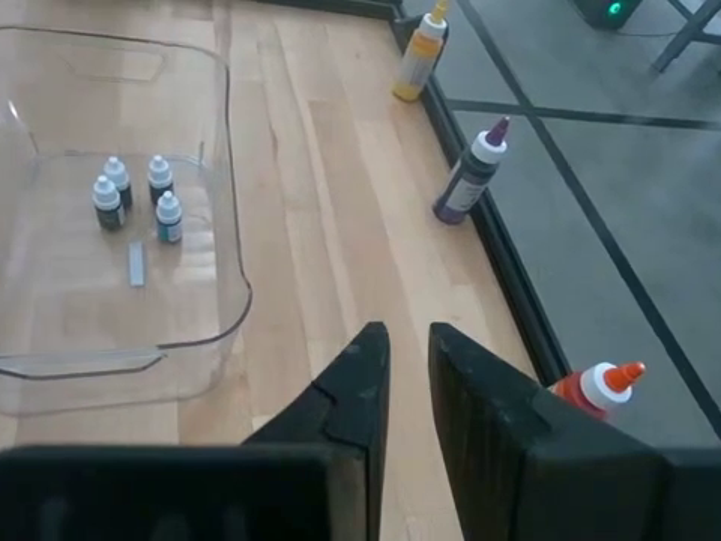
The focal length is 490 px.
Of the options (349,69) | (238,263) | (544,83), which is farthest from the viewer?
(544,83)

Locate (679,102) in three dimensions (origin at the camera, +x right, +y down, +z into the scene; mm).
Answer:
(1767, -928, 2698)

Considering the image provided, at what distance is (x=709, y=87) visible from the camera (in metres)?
2.903

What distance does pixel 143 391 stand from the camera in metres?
0.323

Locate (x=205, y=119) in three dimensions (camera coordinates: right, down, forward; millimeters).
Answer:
(-156, -151, 479)

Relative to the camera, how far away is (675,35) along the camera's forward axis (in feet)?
10.001

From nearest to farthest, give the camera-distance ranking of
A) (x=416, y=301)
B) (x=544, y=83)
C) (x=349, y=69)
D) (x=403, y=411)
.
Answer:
1. (x=403, y=411)
2. (x=416, y=301)
3. (x=349, y=69)
4. (x=544, y=83)

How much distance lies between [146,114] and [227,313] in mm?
228

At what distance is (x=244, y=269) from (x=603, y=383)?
0.274 m

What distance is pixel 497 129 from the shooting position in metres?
0.414

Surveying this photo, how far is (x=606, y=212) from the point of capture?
198.4 cm

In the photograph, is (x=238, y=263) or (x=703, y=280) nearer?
(x=238, y=263)

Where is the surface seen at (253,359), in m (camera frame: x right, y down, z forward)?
(-0.080, 0.066, 0.359)

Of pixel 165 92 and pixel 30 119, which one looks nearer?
pixel 30 119

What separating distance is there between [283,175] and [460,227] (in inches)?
7.26

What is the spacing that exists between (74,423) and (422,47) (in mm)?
483

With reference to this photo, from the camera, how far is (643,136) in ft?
7.873

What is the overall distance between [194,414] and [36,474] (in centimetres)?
31.8

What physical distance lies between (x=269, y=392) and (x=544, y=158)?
2002 millimetres

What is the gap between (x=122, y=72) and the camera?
397 mm

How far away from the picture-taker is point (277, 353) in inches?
14.45

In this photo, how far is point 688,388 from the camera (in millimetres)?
1599
